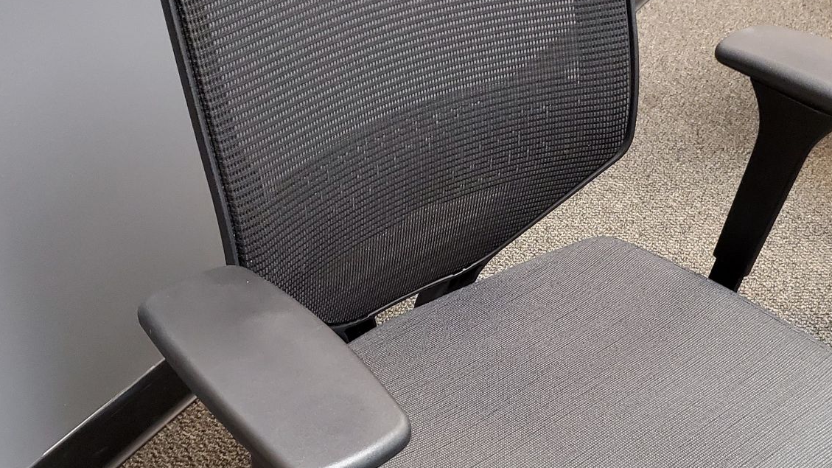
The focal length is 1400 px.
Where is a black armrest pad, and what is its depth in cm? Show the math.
Location: (276, 376)
Opposite edges: (163, 289), (379, 464)
Size in pixels = √((379 - 163)² + (464 - 289)²) = 278 px
Actual size ≈ 20.8 cm
Depth = focal length · actual size / size in pixels = 1400 · 20.8 / 278 = 104.7 cm
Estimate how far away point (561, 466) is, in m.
1.291
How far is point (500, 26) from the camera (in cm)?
138.0
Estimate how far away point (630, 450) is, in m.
1.307
